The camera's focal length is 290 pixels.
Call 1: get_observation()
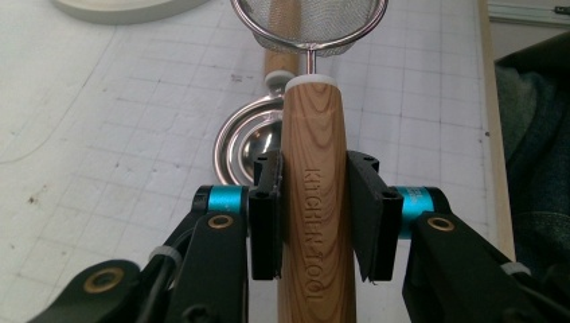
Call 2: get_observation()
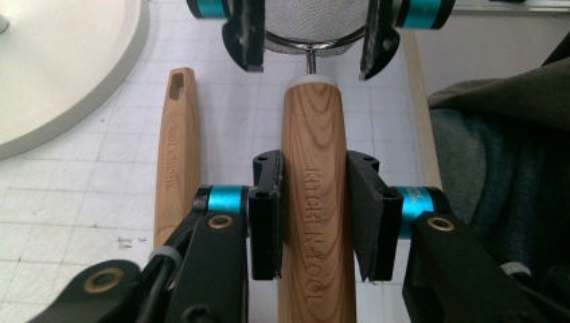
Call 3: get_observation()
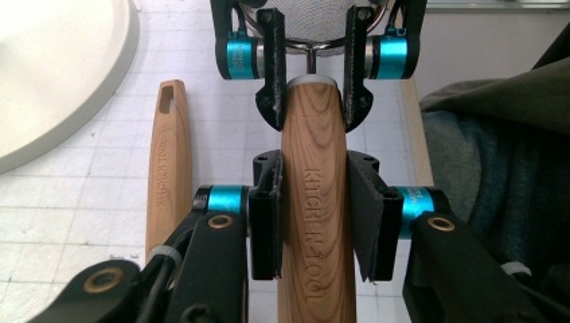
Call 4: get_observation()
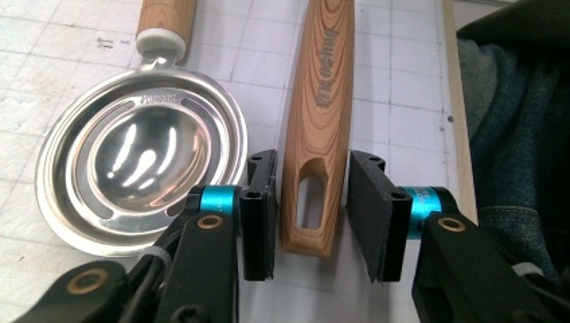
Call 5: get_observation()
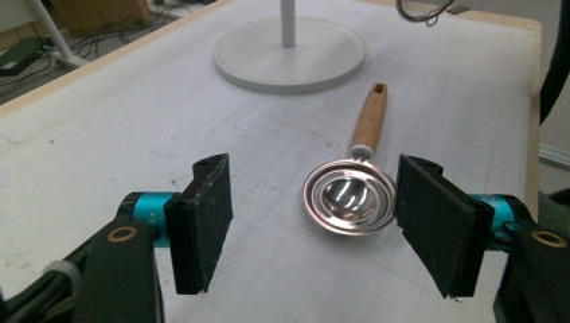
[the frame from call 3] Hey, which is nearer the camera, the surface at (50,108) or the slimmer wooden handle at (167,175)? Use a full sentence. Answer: Between the surface at (50,108) and the slimmer wooden handle at (167,175), the one closer to the camera is the slimmer wooden handle at (167,175).
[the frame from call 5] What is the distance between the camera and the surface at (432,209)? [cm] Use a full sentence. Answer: The surface at (432,209) appears at a camera distance of 8.3 cm.
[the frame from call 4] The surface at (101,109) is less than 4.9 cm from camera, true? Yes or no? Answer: no
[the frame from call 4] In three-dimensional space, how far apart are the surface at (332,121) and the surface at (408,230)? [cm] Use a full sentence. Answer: From the surface at (332,121) to the surface at (408,230) it is 4.4 cm.
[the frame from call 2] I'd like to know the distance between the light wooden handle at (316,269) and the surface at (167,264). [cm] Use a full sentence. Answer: The light wooden handle at (316,269) and the surface at (167,264) are 3.5 cm apart.
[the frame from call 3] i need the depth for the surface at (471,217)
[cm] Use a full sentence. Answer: The surface at (471,217) lies at roughly 25.3 cm from the camera.
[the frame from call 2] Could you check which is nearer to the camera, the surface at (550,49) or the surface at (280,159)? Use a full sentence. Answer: Between the surface at (280,159) and the surface at (550,49), the nearer to the camera turns out to be the surface at (280,159).
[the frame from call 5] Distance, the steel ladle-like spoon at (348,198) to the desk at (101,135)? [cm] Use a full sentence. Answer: The segment joining the steel ladle-like spoon at (348,198) and the desk at (101,135) has a length of 26.0 cm.
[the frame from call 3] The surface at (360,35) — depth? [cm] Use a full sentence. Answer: The distance from the camera to the surface at (360,35) is 8.9 cm.
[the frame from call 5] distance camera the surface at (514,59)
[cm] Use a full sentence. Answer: The depth of the surface at (514,59) is 38.2 cm.
